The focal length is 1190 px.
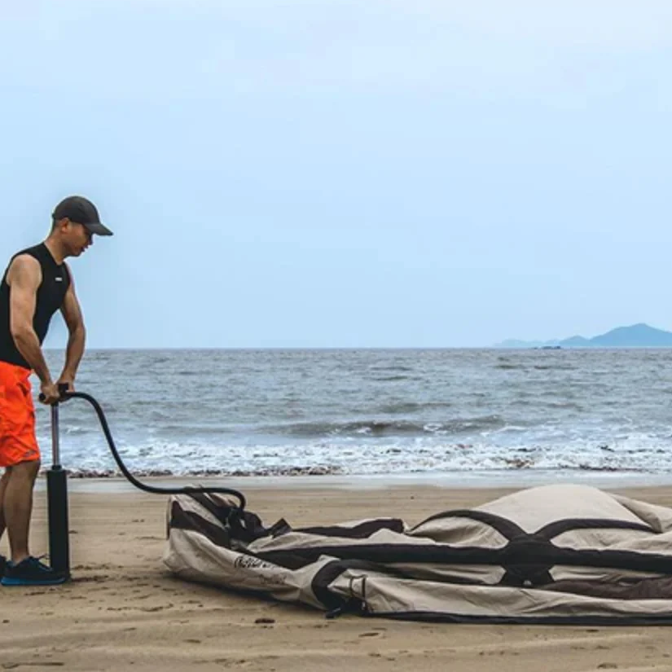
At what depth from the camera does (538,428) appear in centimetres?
2127

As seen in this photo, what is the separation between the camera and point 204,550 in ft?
16.6

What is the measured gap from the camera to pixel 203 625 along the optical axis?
424 cm

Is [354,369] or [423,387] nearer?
[423,387]

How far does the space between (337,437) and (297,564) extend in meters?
14.7

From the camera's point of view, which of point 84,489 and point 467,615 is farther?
point 84,489

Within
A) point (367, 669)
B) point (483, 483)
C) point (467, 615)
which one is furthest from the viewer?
point (483, 483)

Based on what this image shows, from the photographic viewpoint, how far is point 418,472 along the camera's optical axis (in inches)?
533

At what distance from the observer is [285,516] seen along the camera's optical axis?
8.48 metres

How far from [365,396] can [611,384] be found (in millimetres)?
9397

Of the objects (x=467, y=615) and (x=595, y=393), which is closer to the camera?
(x=467, y=615)

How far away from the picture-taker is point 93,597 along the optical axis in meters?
4.88

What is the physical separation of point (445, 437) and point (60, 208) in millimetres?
14725

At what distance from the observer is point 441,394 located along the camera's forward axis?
30.9 metres

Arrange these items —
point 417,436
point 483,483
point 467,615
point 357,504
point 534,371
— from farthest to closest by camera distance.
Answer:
1. point 534,371
2. point 417,436
3. point 483,483
4. point 357,504
5. point 467,615

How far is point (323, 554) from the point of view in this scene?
15.8 ft

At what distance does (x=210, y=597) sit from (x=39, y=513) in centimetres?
403

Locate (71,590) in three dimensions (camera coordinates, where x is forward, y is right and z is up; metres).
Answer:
(5.06, -1.13, -1.09)

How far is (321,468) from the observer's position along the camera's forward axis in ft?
45.3

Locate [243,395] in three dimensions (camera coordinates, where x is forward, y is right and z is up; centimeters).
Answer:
(3181, -249, -160)

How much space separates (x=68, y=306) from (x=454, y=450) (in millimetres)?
11707

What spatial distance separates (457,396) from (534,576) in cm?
2581

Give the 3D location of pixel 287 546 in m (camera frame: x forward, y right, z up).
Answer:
(4.98, -0.21, -0.88)
